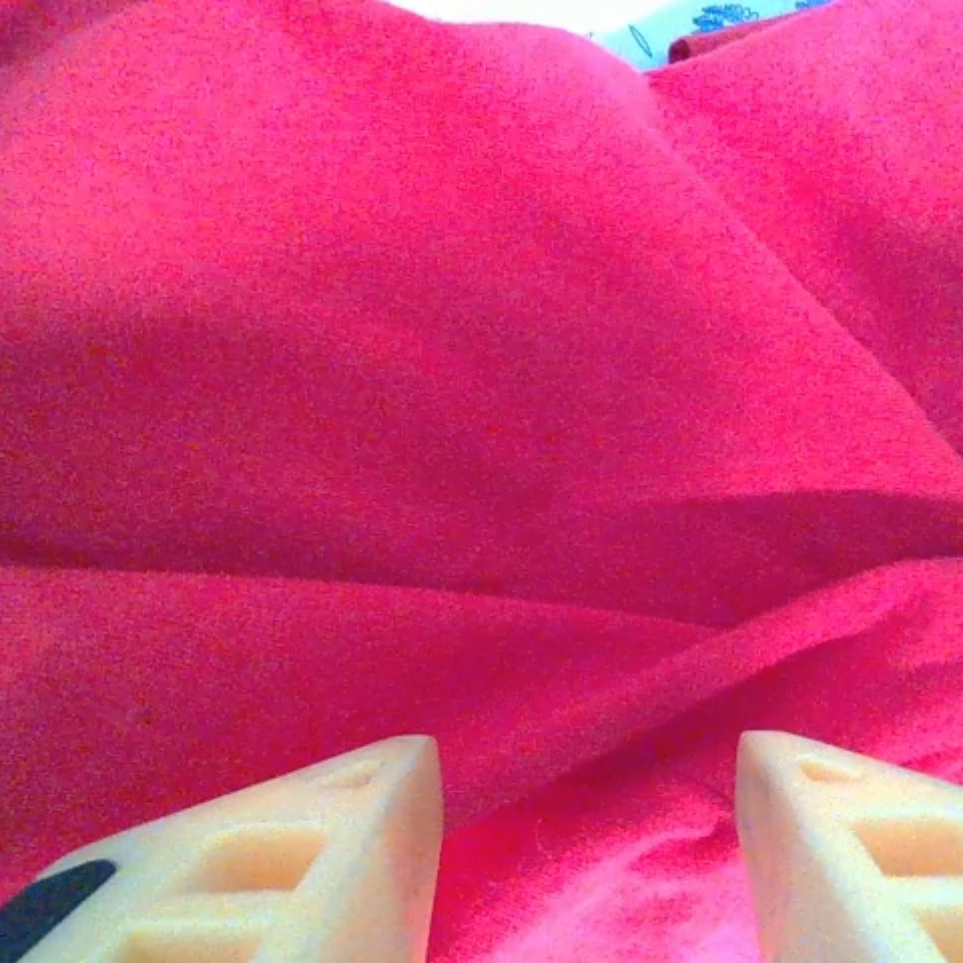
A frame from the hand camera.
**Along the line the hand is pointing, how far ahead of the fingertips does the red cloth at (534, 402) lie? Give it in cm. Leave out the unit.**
6.5

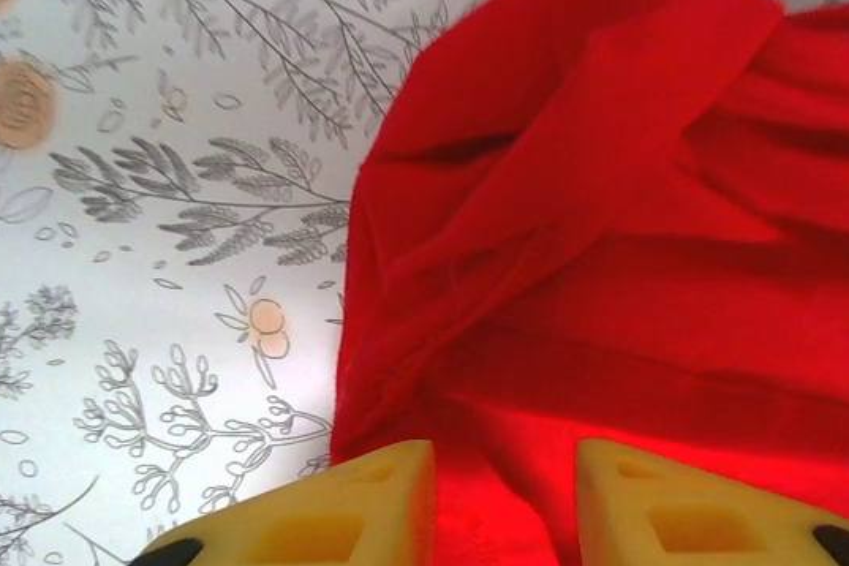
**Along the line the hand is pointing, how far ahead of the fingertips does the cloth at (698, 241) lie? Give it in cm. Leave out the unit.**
5.9

